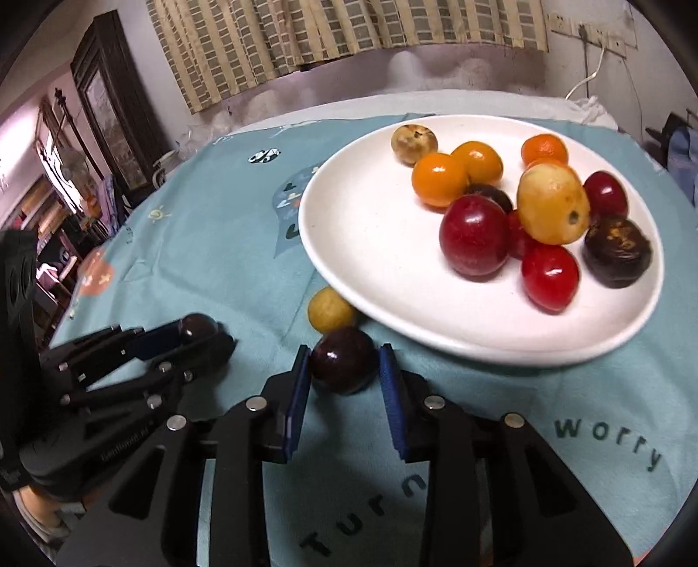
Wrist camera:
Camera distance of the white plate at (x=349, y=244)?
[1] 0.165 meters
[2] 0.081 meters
1

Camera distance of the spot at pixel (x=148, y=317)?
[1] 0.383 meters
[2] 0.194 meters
2

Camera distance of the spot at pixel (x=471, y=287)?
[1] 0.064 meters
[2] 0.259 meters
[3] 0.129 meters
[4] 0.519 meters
3

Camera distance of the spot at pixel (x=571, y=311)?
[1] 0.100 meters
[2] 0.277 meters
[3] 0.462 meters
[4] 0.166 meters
1

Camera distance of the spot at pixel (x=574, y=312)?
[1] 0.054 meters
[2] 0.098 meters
2

